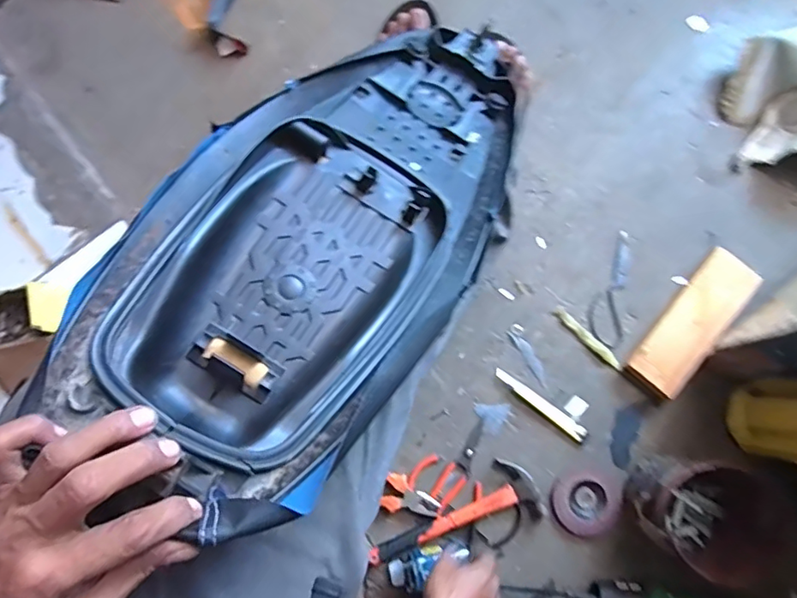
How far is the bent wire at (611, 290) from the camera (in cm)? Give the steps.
Edges: (622, 230), (611, 351)
Physical size: about 19.1 cm
Apparent size = sqrt((622 - 611)^2 + (351 - 230)^2) = 121 px
Focal length: about 540 px
Depth = focal length * physical size / apparent size = 540 * 19.1 / 121 = 85.2 cm
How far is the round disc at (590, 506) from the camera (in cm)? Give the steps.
Edges: (549, 501), (622, 501)
Physical size: about 10.8 cm
Apparent size = 622 - 549 = 73 px
Depth = focal length * physical size / apparent size = 540 * 10.8 / 73 = 79.9 cm
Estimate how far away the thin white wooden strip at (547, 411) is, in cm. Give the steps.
Edges: (496, 368), (585, 438)
Physical size: about 17.2 cm
Apparent size = sqrt((585 - 496)^2 + (438 - 368)^2) = 113 px
Depth = focal length * physical size / apparent size = 540 * 17.2 / 113 = 82.2 cm
